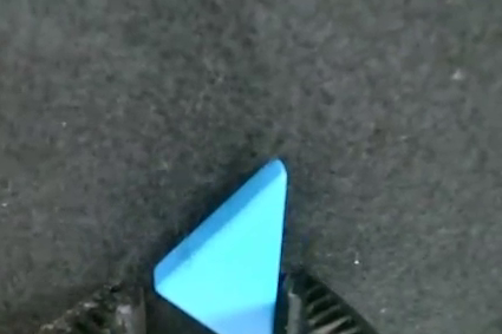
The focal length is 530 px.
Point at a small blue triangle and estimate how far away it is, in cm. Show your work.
Position in the image: (219, 276)
Opposite edges: (169, 253), (279, 263)
Size in pixels = sqrt((279 - 169)**2 + (263 - 253)**2) = 110 px
Real size ~ 2.6 cm
Distance = focal length * real size / size in pixels = 530 * 2.6 / 110 = 12.5 cm
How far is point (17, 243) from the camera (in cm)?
12.2
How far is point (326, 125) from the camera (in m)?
0.115
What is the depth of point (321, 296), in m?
0.119
